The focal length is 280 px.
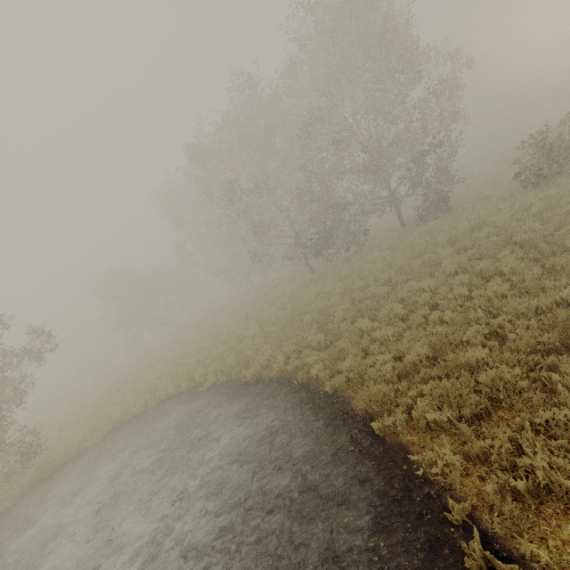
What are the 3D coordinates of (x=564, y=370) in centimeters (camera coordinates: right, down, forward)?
(456, 139, 466)

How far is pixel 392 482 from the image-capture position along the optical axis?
15.4 ft

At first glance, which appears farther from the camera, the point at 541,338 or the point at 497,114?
the point at 497,114

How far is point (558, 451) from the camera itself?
142 inches

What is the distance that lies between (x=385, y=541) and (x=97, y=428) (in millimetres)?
16765

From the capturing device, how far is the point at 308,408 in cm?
783

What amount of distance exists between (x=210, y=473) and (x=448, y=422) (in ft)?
19.4

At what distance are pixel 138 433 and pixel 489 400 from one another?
43.4ft

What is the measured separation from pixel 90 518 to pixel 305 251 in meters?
19.7

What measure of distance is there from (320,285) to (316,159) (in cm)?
889

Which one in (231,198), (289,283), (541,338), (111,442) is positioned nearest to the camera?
(541,338)

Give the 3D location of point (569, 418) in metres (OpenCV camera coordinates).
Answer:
(3.83, 1.79, 3.84)

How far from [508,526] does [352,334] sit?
20.9ft

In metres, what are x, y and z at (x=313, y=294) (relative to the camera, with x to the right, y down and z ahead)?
(1.79, 0.60, 18.14)

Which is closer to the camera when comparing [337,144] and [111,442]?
[111,442]

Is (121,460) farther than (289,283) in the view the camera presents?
No

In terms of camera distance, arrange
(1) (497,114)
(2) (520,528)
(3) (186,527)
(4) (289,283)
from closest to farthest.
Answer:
(2) (520,528) < (3) (186,527) < (4) (289,283) < (1) (497,114)

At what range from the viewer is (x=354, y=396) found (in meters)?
7.25

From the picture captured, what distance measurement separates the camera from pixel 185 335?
98.3 ft

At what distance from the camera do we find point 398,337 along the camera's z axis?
821 centimetres

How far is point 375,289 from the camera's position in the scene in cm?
1288
